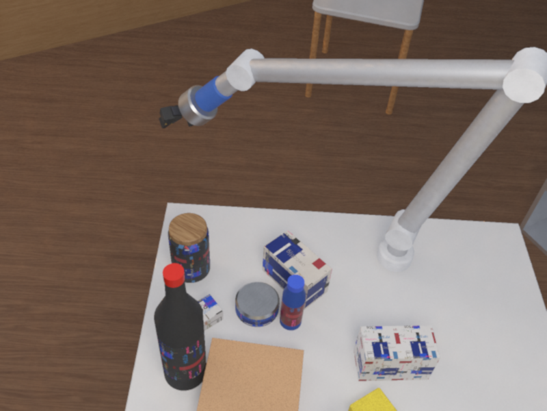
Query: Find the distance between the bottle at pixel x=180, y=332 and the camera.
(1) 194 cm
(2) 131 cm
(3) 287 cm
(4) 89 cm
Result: 4
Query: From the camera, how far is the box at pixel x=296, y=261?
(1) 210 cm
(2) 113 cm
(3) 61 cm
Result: 2
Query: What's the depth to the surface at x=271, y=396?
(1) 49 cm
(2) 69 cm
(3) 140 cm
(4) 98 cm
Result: 4
